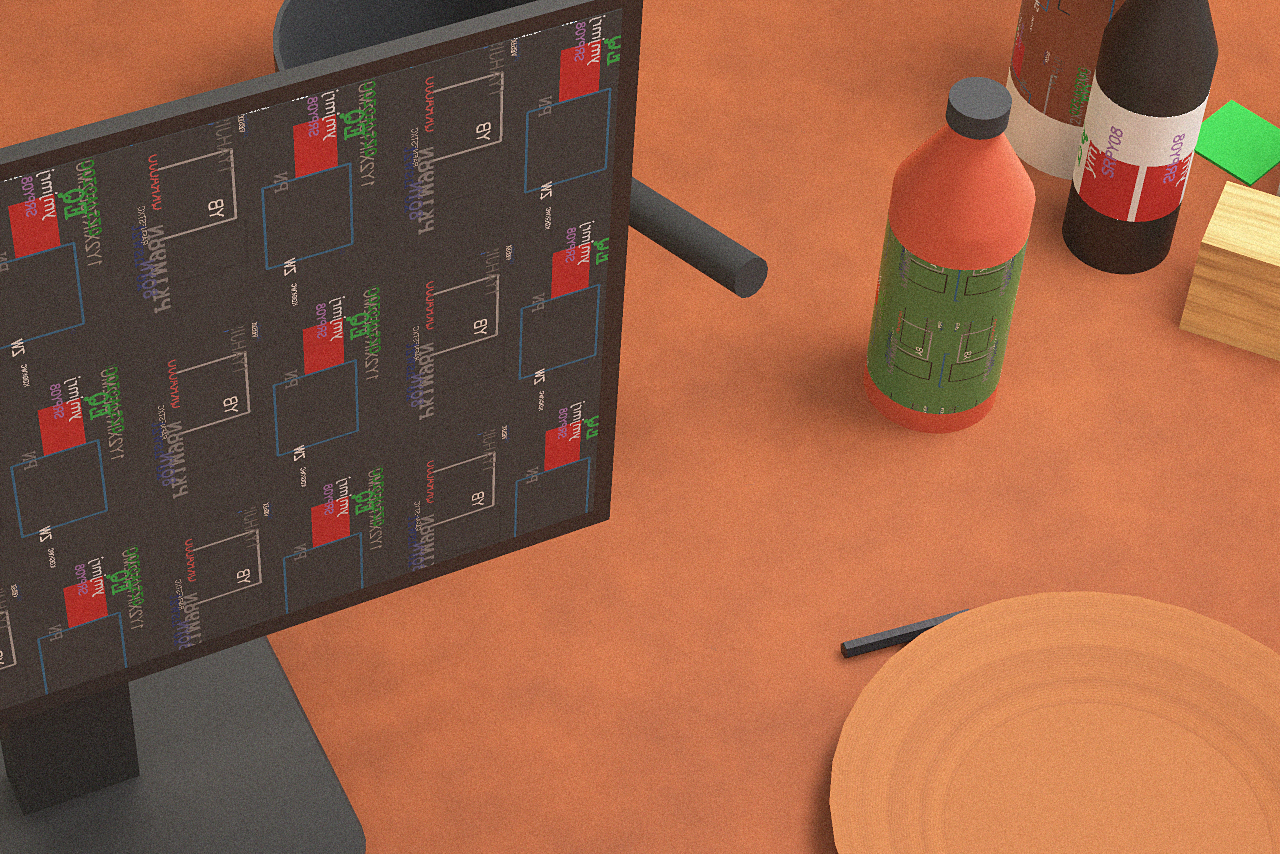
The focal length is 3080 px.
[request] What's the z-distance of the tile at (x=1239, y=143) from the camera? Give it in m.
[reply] 1.74 m
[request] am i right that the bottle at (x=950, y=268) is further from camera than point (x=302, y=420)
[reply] yes
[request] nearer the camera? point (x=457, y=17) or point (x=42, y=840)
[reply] point (x=42, y=840)
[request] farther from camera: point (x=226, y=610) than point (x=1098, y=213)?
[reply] no
